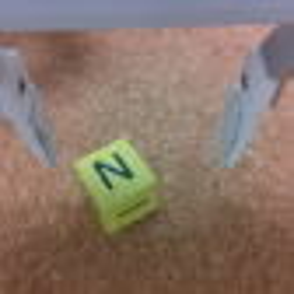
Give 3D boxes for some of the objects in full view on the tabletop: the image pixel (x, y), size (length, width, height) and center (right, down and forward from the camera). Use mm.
yellow letter cube: [124, 190], [36, 35, 34], [-17, 24, 215] mm

